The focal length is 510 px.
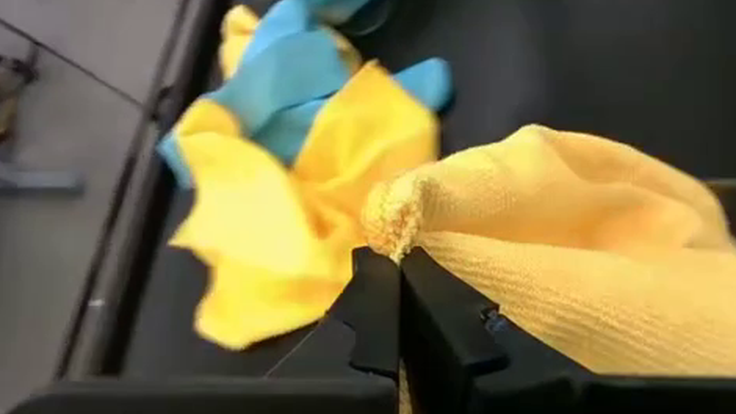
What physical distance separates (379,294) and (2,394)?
2.169 m

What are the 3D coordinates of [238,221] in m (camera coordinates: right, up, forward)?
(-0.109, -0.012, 0.422)

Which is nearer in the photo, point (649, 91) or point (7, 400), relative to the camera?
point (649, 91)

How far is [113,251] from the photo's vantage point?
1774 millimetres

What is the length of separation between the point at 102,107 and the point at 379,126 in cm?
213.3

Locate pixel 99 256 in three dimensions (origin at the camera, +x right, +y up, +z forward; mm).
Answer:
(-975, -179, 1796)

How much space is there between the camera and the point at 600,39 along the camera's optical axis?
0.415 meters

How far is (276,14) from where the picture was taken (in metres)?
0.477

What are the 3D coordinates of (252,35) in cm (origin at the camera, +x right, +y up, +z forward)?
(-11.3, 16.8, 48.6)

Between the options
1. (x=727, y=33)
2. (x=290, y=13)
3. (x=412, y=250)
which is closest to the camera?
(x=412, y=250)

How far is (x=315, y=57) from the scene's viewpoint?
1.501ft

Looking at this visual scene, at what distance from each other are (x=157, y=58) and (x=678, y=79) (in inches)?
86.83

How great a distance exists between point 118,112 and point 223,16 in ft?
5.633

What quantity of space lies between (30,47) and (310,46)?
9.324 feet

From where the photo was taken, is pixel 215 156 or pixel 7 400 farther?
pixel 7 400

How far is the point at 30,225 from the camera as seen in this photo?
6.649 ft

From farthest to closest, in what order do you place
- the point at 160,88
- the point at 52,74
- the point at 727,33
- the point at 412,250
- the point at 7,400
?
1. the point at 52,74
2. the point at 160,88
3. the point at 7,400
4. the point at 727,33
5. the point at 412,250

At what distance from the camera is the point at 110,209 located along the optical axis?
1876 mm

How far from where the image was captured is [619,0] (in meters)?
0.422

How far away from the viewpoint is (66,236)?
190.9 centimetres

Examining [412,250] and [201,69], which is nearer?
[412,250]

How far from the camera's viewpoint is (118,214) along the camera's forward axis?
6.049ft

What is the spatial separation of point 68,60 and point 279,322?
8.631 feet
